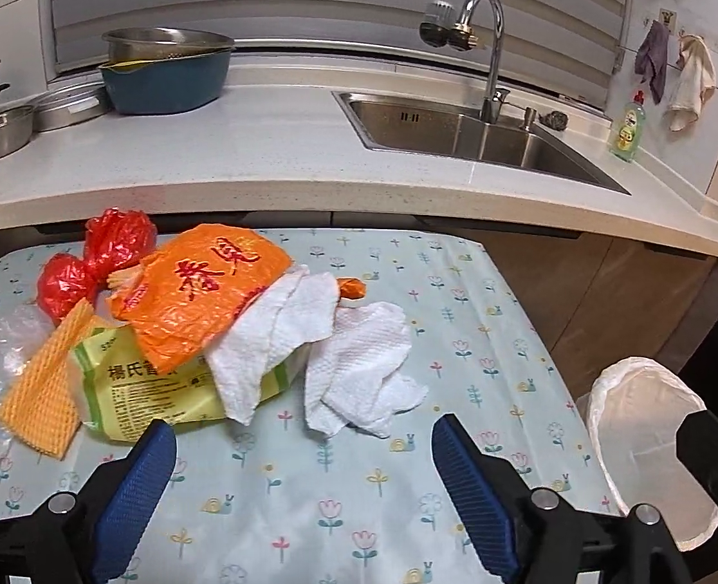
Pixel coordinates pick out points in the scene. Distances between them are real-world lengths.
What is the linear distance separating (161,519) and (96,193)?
1.242 ft

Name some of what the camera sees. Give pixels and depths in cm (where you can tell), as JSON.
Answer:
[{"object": "white worktop", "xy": [236, 151], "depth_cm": 49.3}, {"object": "orange waffle-textured cloth", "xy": [46, 391], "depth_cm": 23.0}, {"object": "green soap bottle", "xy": [630, 125]}, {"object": "blue basin", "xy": [165, 71], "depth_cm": 56.1}, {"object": "floral-clothed counter", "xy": [300, 539], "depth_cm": 21.0}, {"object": "sink", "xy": [468, 132], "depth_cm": 92.3}]

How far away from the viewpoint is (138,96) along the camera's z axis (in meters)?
0.589

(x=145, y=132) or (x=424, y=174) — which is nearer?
(x=424, y=174)

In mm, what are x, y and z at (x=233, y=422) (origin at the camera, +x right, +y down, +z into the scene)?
(-90, 96, 268)

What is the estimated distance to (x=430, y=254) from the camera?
18.78 inches

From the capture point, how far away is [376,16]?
83.1 centimetres

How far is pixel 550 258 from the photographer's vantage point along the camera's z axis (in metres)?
0.608

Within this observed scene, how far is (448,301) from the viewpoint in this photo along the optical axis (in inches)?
16.15

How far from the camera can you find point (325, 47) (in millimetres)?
868

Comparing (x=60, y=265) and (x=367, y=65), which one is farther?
(x=367, y=65)

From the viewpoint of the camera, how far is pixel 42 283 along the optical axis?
0.965 feet

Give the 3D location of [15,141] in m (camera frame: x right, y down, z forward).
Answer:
(-0.621, -0.298, 0.491)

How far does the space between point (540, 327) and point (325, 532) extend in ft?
2.103

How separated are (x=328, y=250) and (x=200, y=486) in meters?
0.297

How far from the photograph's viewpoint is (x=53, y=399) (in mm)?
231

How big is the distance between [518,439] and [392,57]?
37.80 inches

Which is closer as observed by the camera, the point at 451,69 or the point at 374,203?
the point at 374,203
